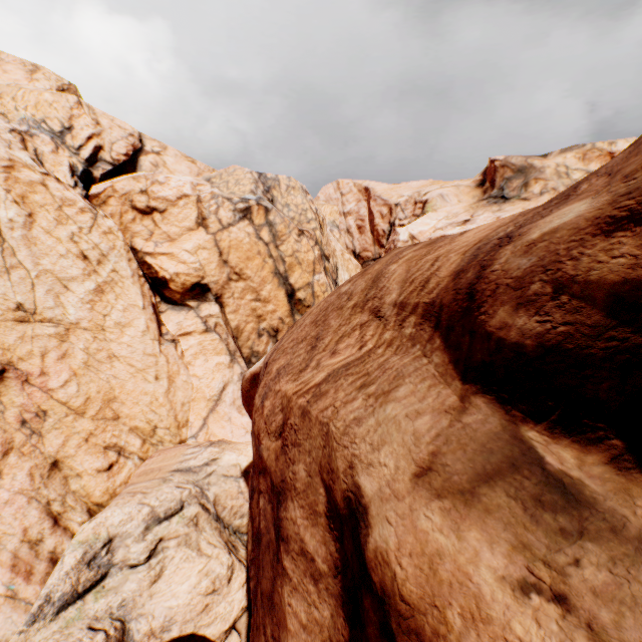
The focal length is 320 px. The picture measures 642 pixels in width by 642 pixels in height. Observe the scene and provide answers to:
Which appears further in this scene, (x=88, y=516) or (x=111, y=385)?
(x=111, y=385)

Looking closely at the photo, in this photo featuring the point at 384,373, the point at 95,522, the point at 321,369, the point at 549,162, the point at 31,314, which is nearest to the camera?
the point at 384,373

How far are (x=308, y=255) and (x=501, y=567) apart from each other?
2902 cm

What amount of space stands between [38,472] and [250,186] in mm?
23858

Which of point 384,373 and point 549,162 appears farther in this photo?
point 549,162

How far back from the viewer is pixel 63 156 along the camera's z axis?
2061cm

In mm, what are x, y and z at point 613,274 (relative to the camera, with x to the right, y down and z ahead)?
(1872, -299, 2055)

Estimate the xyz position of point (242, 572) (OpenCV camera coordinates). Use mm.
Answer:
(-3078, 9822, 12547)

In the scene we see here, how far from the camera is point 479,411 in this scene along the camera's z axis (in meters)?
2.74

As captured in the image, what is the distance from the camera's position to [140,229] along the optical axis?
2275cm

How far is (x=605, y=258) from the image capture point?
212 cm

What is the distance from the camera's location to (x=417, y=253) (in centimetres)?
510

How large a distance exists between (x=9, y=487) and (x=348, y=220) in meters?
43.0

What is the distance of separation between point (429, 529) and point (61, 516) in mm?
16002

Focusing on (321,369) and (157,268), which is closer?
(321,369)

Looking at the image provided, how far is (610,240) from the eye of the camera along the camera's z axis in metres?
2.13

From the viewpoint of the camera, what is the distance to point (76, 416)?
14664 millimetres

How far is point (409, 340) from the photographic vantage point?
13.4 feet

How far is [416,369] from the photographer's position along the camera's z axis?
3570mm

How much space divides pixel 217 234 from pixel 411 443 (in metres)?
24.5

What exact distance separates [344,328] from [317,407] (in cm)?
163

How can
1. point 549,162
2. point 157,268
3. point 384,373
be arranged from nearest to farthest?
point 384,373, point 157,268, point 549,162

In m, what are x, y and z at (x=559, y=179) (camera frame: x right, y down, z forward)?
(21.09, -12.57, 28.42)
